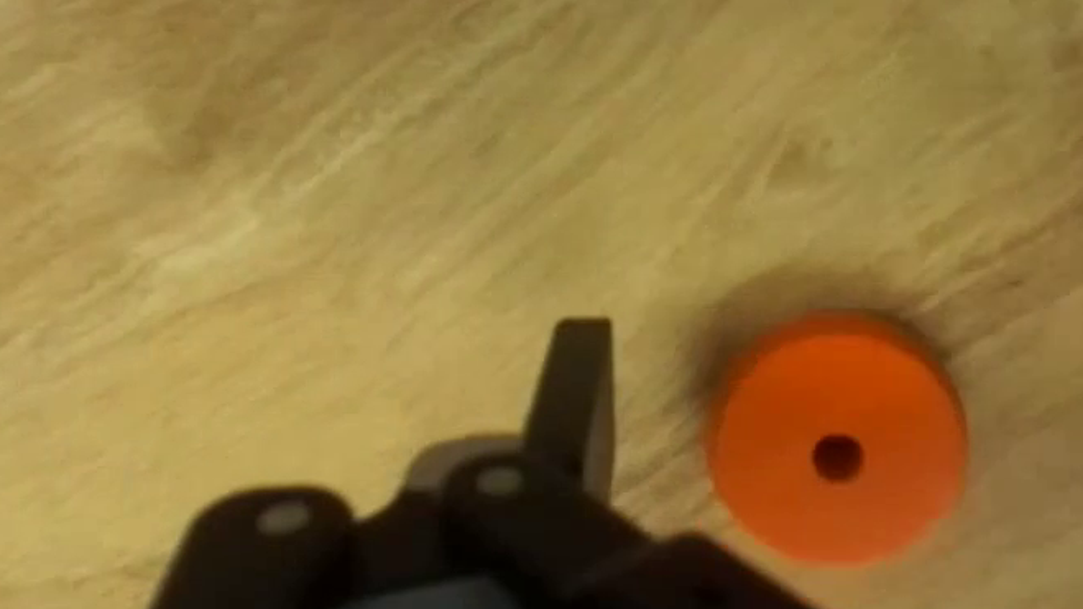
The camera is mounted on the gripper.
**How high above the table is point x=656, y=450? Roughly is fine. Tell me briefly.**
Relative to the table, the height of point x=656, y=450 is 0.00 m.

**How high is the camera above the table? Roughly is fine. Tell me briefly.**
The camera is 0.17 m above the table.

